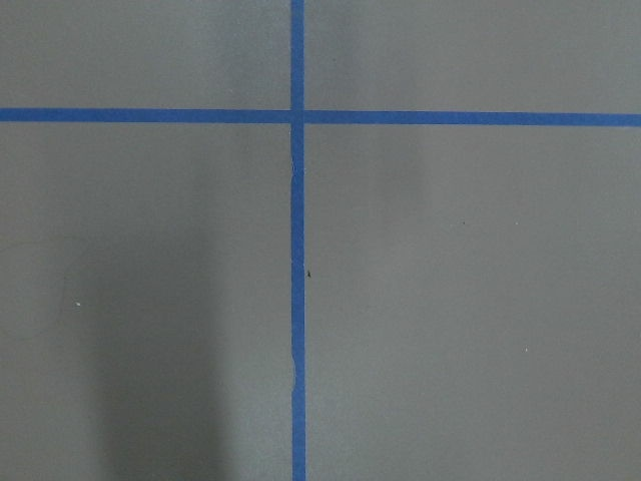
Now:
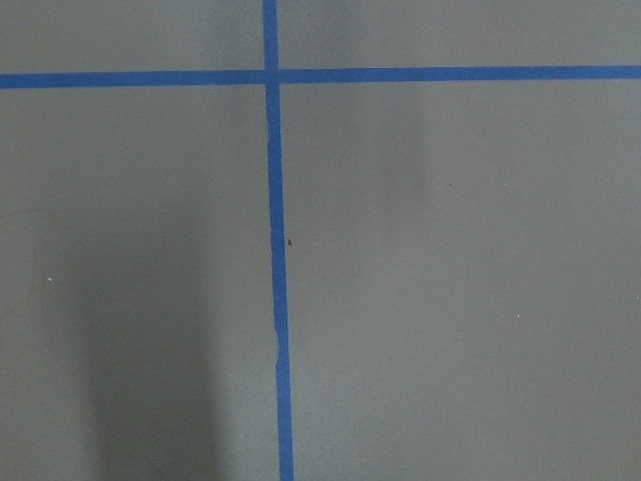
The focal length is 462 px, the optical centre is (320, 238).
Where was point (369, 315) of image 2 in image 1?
[383, 346]
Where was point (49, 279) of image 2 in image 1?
[77, 303]
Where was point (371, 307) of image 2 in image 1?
[385, 338]
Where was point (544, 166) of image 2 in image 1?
[553, 208]
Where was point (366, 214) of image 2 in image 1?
[382, 249]
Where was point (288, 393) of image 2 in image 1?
[303, 421]
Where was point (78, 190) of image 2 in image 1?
[109, 219]
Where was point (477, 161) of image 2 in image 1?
[489, 201]
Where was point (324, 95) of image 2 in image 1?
[345, 135]
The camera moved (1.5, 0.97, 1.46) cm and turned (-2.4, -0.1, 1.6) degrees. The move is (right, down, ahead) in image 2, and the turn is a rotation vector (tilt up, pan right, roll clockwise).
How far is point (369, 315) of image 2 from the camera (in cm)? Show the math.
Match in image 1: (383, 346)
Lens distortion: small
Without the rotation = (383, 346) rotated by (2.4, 0.1, -1.6) degrees = (386, 324)
Parallax in x = 386 - 369 = 17 px
Pixels from centre = 386 - 320 = 66 px
Depth = (focal length * move right - pixels from centre * move ahead) / parallax = (462 * 1.5 - 66 * 1.46) / 17 = (693 - 96.36) / 17 = 596.64 / 17 = 35.1 cm
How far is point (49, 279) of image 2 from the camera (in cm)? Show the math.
Match in image 1: (77, 303)
Lens distortion: small
Without the rotation = (77, 303) rotated by (2.4, 0.1, -1.6) degrees = (81, 290)
Parallax in x = 81 - 49 = 32 px
Pixels from centre = 81 - 320 = -239 px
Depth = (focal length * move right - pixels from centre * move ahead) / parallax = (462 * 1.5 - (-239) * 1.46) / 32 = (693 - (-348.94)) / 32 = 1041.94 / 32 = 32.6 cm
